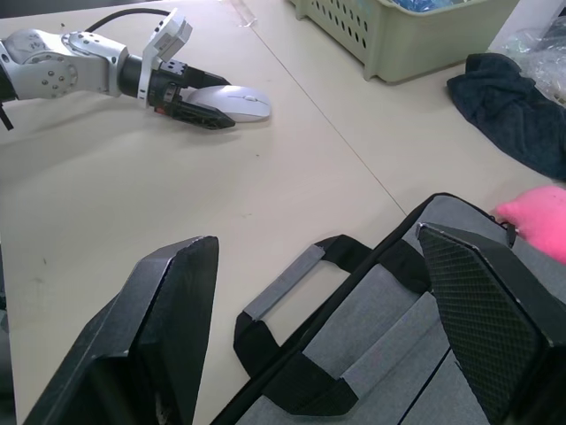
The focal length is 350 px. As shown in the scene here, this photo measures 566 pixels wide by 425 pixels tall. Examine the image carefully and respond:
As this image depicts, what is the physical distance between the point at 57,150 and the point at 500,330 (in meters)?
0.468

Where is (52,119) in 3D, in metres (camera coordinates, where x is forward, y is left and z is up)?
(0.433, 0.291, 0.113)

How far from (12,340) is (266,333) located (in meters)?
0.214

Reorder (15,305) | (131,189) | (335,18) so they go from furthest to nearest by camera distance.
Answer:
1. (335,18)
2. (131,189)
3. (15,305)

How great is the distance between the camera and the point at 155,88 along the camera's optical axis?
1.342 feet

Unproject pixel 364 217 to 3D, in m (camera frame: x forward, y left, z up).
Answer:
(0.402, -0.094, -0.009)

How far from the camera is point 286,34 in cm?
61.6

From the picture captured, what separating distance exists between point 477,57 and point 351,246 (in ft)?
1.377

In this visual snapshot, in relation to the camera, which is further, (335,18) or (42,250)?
(335,18)

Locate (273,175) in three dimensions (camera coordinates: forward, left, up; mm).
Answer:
(423, 12, 41)

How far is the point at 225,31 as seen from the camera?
602mm

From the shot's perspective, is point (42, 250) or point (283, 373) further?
point (42, 250)

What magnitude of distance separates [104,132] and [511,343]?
18.47 inches

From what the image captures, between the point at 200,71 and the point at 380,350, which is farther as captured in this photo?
the point at 200,71

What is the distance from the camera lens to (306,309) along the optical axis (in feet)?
1.082

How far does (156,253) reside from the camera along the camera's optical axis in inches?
3.13

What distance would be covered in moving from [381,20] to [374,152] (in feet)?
0.632

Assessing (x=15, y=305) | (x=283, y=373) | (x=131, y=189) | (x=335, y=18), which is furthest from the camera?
(x=335, y=18)

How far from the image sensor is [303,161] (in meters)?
0.444

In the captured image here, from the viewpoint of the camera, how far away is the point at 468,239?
0.081m

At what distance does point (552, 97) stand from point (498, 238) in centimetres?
30.9

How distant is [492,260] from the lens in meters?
0.072

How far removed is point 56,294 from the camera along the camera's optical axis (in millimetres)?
315
